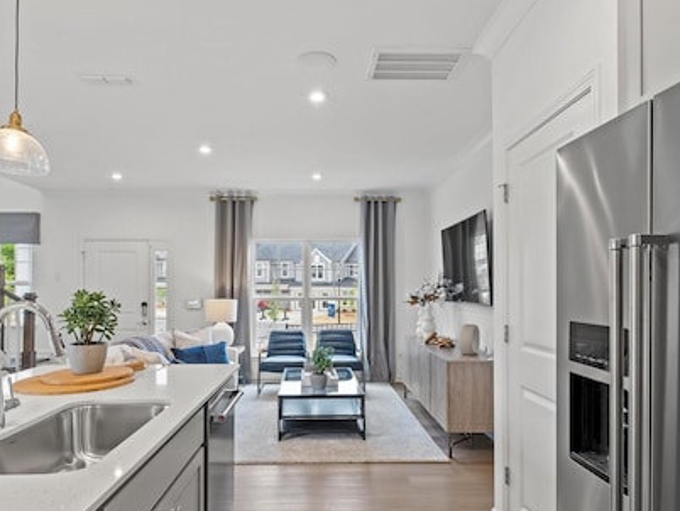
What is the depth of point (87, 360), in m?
2.092
